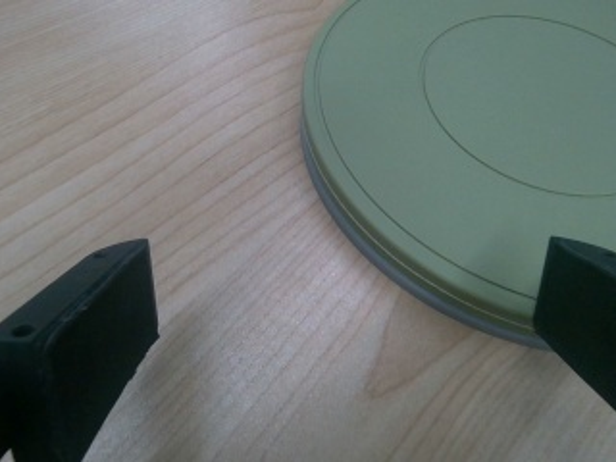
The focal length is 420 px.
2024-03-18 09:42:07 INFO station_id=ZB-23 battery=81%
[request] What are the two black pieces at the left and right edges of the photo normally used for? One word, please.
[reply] Gripping
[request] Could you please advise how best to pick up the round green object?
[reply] Hold it gently by the rim.
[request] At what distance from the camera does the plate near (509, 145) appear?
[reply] 13.3 centimeters
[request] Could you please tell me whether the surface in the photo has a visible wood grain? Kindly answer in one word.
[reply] Yes
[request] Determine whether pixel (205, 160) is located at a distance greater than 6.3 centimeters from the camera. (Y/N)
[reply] Y
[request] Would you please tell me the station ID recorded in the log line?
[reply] The station ID is ZB-23.
